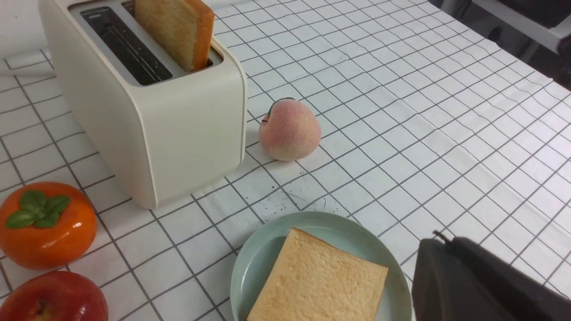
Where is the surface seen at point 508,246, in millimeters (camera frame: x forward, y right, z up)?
(523, 284, -104)

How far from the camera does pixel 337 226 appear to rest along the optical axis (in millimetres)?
482

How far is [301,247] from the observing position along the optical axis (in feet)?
1.36

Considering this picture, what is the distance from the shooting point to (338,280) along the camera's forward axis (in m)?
0.40

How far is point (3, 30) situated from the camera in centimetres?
55.8

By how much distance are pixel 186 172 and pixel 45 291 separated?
0.16 metres

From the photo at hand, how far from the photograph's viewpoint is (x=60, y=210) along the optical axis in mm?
378

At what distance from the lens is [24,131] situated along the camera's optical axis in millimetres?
502

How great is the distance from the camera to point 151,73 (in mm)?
378

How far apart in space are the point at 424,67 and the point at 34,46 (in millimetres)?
665

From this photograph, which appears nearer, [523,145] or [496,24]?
[523,145]

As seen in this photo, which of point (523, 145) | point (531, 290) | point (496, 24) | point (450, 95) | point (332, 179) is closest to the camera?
point (531, 290)

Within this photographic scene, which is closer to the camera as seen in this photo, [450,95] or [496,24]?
[450,95]

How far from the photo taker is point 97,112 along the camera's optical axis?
40.5cm

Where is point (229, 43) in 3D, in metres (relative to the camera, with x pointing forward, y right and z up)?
(0.714, -0.105, 0.217)

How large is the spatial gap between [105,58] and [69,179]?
0.18 metres

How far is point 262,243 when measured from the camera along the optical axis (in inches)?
17.63

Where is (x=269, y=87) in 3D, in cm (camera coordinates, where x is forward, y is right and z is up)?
(65.2, -3.0, 12.7)

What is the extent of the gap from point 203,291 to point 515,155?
1.734ft

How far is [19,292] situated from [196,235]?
0.18 metres

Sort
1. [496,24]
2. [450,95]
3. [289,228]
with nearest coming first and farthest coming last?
[289,228], [450,95], [496,24]

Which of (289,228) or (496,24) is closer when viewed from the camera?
(289,228)

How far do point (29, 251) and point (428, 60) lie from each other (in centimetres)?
73.1
